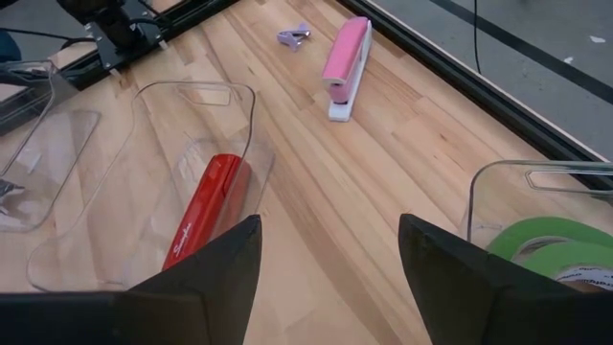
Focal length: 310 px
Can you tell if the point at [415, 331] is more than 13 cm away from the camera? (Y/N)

Y.

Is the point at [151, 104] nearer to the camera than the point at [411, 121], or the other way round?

point at [411, 121]

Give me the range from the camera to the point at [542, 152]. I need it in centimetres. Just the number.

34.3

